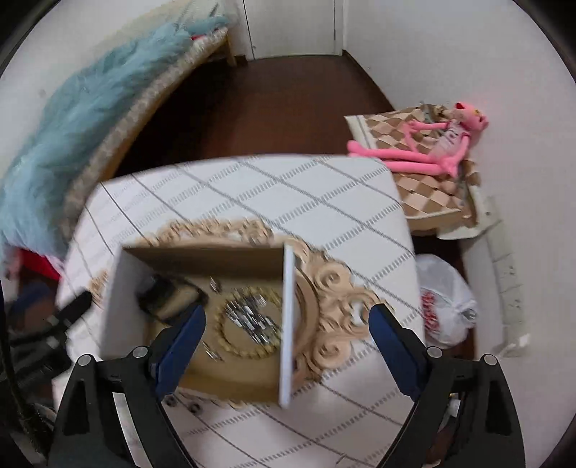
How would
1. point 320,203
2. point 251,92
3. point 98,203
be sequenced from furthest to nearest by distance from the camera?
point 251,92 > point 98,203 > point 320,203

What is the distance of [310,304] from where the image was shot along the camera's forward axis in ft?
0.708

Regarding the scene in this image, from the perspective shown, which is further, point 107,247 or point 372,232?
point 107,247

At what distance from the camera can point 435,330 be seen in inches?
16.65

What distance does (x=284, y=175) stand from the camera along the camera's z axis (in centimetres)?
28.9

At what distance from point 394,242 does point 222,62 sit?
7.827ft

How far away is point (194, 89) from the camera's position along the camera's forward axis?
1389mm

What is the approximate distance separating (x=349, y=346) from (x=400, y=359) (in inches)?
5.33

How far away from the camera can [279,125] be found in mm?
1030

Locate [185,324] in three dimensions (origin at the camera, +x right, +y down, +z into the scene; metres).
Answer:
(-0.043, 0.034, 0.085)

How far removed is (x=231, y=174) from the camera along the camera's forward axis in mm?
299

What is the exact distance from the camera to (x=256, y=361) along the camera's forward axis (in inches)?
7.61

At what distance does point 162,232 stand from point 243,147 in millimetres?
837

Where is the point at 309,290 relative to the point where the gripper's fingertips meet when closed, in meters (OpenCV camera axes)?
(0.022, 0.010, 0.093)

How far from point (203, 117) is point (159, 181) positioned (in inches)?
43.85

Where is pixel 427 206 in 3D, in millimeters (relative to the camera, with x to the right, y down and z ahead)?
(381, -104, 505)

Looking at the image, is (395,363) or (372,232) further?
(372,232)

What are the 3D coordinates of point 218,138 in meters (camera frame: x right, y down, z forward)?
(-0.353, -0.558, 1.026)

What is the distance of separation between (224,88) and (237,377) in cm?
177.5

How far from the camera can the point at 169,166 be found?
3.183ft

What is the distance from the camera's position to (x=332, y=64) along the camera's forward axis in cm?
142.6

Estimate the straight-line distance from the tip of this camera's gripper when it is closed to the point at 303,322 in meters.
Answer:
0.091

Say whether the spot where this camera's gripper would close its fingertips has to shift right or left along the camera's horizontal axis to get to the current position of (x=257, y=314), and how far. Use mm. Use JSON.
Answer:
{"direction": "left", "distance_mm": 30}

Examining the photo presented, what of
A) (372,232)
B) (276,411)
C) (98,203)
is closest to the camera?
(276,411)

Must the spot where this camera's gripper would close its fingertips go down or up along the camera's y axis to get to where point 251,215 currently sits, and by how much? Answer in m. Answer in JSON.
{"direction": "up", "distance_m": 0.072}

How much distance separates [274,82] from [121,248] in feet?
5.264

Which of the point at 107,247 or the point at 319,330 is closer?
the point at 319,330
